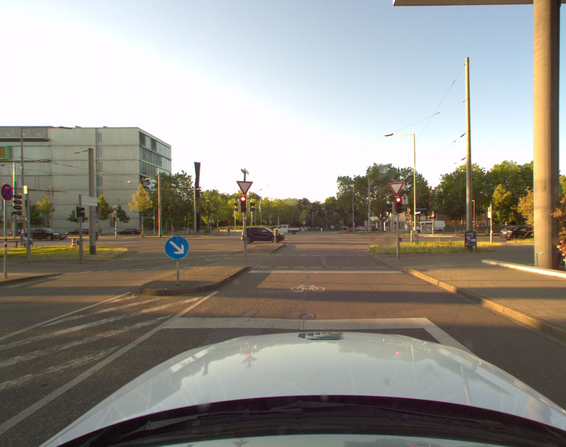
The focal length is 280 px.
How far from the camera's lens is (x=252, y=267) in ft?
37.7

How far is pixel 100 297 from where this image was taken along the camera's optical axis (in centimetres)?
716

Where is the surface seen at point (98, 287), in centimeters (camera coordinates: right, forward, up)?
(-508, 844, -179)

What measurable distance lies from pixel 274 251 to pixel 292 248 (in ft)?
8.22

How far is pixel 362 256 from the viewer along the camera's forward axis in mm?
15123

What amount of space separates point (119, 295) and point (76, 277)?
531 cm

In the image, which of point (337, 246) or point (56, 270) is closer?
point (56, 270)

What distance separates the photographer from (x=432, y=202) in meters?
54.5

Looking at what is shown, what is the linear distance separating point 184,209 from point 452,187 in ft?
215

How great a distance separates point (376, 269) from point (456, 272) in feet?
9.14

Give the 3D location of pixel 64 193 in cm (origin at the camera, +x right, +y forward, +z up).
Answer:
(-5323, 7619, 737)

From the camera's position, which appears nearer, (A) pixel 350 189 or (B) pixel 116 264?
(B) pixel 116 264

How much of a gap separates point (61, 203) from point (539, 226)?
9252cm

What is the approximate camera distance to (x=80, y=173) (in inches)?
2983

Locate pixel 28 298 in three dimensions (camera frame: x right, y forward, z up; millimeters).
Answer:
(-6108, 7569, -1820)

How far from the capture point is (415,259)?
1260 cm

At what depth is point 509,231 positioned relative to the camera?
24466mm

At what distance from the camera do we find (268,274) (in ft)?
31.5

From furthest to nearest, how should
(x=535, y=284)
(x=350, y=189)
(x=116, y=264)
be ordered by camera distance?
(x=350, y=189), (x=116, y=264), (x=535, y=284)

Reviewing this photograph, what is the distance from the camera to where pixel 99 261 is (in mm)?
16344

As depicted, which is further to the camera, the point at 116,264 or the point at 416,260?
the point at 116,264

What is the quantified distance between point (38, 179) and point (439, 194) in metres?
99.0

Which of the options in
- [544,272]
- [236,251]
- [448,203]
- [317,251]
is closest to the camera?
[544,272]
